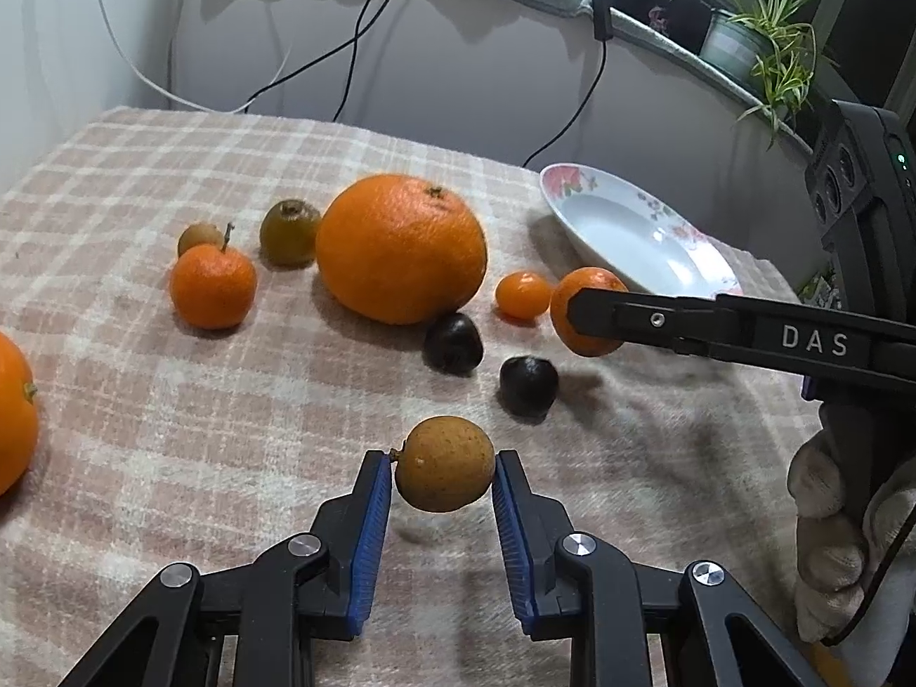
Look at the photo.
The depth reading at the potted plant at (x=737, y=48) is 0.416 metres.
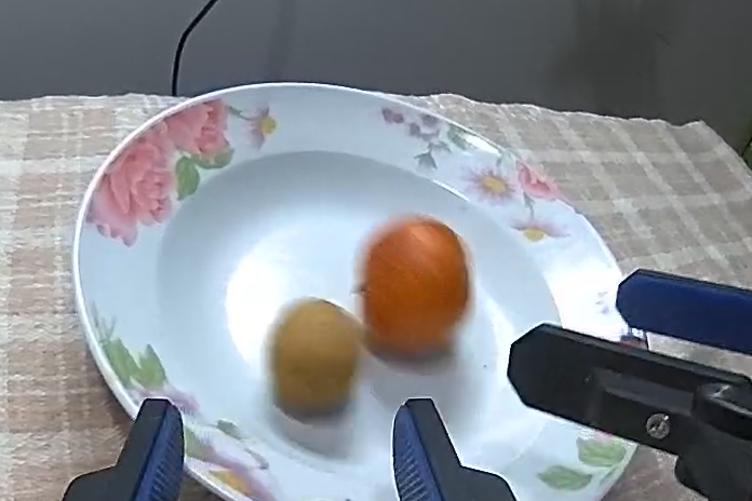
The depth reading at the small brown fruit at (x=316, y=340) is 0.168 metres.
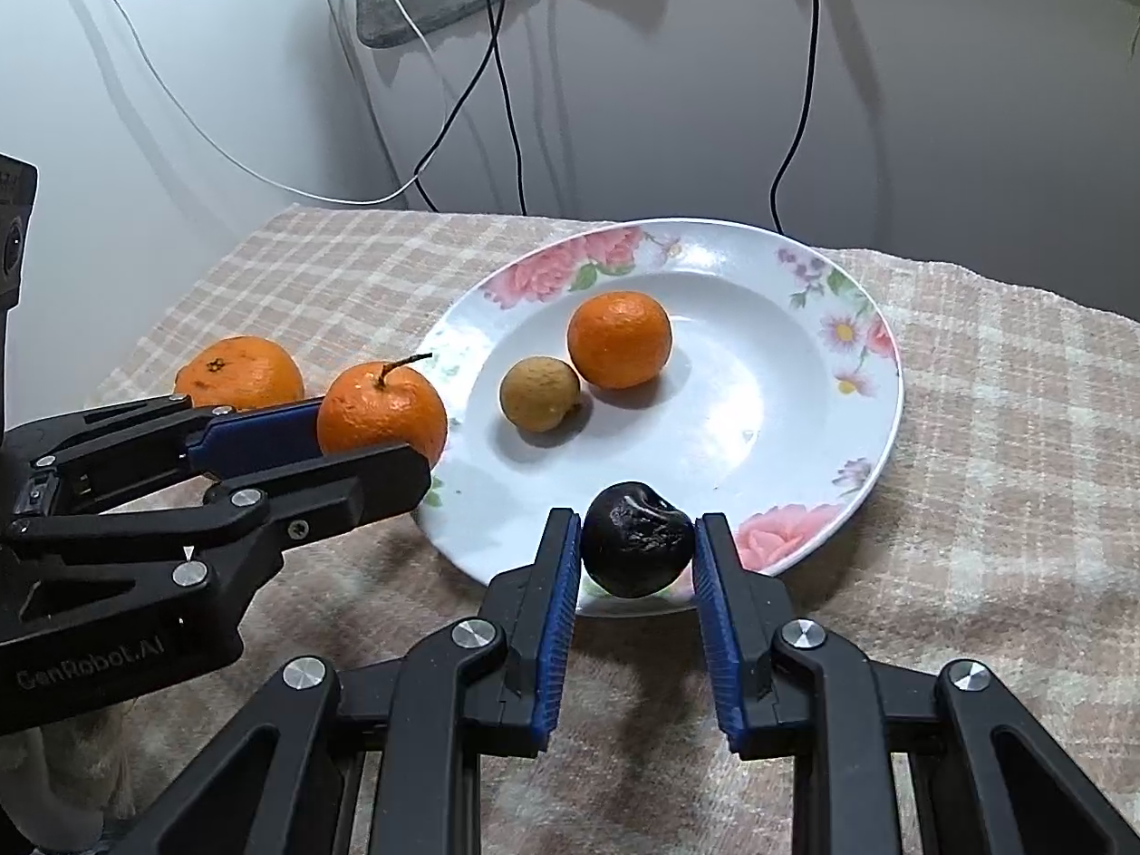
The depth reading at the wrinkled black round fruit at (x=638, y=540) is 0.117 metres.
